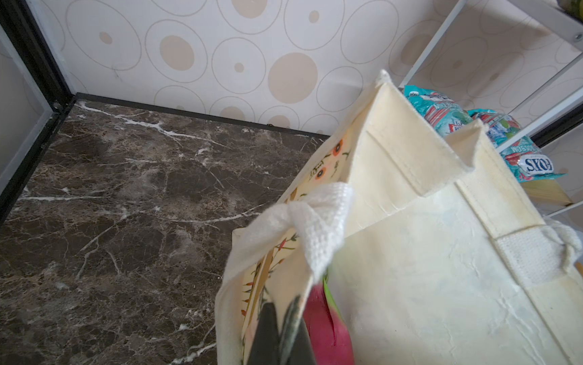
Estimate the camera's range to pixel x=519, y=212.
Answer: about 0.170 m
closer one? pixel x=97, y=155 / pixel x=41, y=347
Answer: pixel x=41, y=347
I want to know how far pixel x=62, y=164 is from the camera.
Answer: about 0.324 m
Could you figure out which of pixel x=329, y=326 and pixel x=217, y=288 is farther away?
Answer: pixel x=217, y=288
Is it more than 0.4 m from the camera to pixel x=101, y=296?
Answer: no
